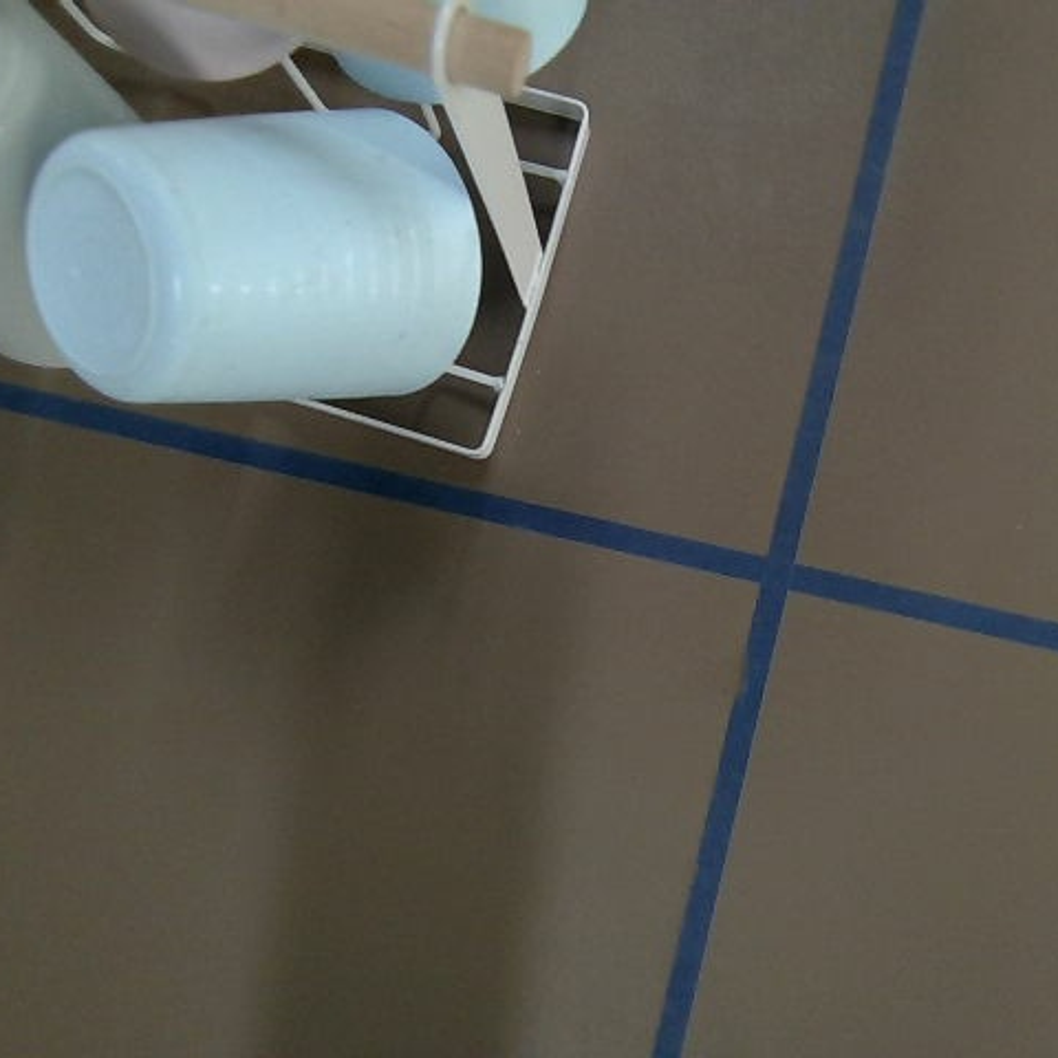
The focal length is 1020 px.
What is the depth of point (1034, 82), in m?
0.369
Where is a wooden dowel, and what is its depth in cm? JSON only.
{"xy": [490, 54], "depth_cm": 19.3}
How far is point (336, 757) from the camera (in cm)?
36.3
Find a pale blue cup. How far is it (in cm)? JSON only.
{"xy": [261, 254], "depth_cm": 21.5}
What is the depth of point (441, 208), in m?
0.246
